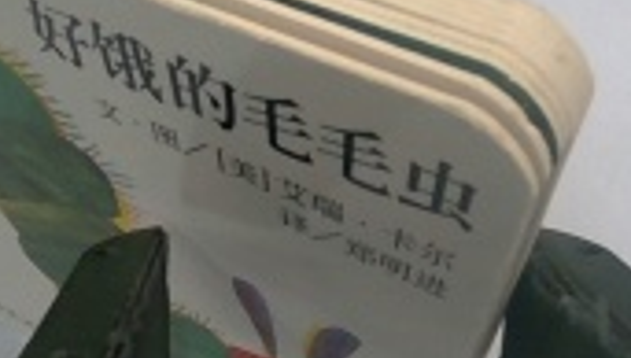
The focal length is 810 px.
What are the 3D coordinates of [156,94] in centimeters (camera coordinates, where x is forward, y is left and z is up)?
(8.3, 1.7, 0.9)

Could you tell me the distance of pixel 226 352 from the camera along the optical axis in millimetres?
135

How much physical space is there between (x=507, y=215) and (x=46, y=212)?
86 mm

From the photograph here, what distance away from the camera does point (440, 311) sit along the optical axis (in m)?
0.09

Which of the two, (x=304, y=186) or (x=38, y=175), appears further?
(x=38, y=175)

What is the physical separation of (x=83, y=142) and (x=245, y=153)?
0.03 meters

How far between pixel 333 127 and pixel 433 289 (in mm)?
21

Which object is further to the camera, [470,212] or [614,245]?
[614,245]

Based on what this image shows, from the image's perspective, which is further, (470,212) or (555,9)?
(555,9)

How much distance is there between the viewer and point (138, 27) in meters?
0.08

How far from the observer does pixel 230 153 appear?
84mm

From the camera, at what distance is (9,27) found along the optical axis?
8.8 cm

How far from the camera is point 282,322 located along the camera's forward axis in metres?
0.11

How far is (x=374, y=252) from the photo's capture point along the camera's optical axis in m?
0.08

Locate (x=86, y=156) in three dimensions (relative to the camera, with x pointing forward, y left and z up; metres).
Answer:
(0.101, 0.029, 0.003)

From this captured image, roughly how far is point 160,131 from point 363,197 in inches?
0.95

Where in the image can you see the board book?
(97,116)

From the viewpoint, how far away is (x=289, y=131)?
77 millimetres
